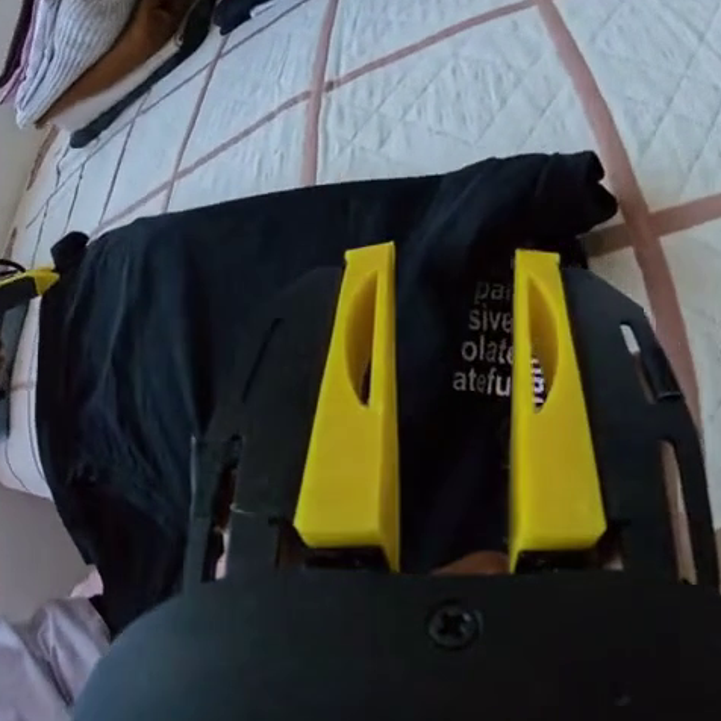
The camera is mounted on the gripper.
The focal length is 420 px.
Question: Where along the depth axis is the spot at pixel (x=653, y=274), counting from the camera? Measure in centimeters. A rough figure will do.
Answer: 16 cm.

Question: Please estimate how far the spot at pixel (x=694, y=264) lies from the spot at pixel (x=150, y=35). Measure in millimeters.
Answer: 720 mm.

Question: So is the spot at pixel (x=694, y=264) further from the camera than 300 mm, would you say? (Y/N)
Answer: N.

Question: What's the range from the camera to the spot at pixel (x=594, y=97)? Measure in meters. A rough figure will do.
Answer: 0.18 m.

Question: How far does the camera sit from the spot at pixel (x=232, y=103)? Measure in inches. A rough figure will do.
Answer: 16 in.

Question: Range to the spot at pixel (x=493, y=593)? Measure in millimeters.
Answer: 50 mm.

